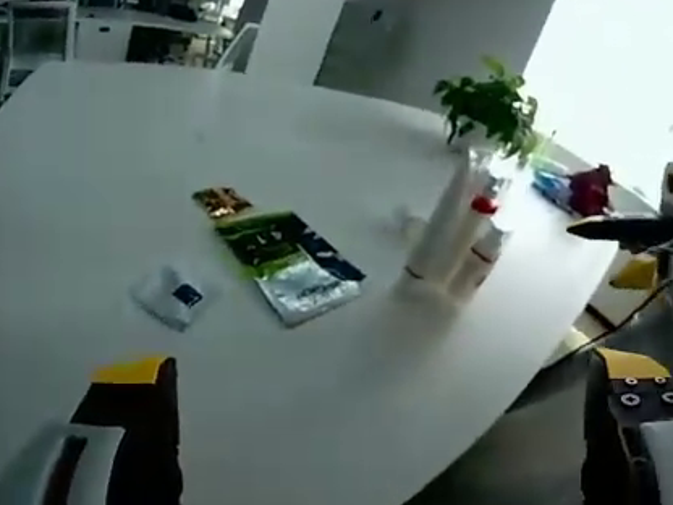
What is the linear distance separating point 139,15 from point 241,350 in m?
3.062

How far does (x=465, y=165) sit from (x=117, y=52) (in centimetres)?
239.5

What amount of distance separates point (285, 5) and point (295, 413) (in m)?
3.001

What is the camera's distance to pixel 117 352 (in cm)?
22.2

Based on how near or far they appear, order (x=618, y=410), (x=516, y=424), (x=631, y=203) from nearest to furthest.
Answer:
(x=618, y=410) → (x=516, y=424) → (x=631, y=203)

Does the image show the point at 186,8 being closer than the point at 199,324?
No

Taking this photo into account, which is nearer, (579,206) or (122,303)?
(122,303)

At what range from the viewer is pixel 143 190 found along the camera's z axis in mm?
386

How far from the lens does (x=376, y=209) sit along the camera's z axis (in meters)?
0.543

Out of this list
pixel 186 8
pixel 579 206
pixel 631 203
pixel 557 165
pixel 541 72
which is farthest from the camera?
pixel 186 8

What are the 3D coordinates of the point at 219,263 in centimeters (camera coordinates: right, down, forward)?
(-12.1, 1.3, 34.0)

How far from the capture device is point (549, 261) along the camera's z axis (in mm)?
593

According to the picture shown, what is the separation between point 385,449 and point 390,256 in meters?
0.263

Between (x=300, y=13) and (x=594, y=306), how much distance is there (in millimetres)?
3396

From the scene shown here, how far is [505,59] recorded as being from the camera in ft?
7.051

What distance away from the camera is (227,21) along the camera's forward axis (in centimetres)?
387.8

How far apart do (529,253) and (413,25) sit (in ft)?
9.885

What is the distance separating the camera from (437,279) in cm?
39.7

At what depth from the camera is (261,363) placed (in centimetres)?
26.7

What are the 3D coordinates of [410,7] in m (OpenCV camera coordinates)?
(0.663, -2.361, 2.644)

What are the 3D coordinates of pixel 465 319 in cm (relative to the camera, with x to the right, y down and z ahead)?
(15.0, 8.4, 38.4)

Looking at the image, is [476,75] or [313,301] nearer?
[313,301]

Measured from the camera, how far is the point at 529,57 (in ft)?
6.548
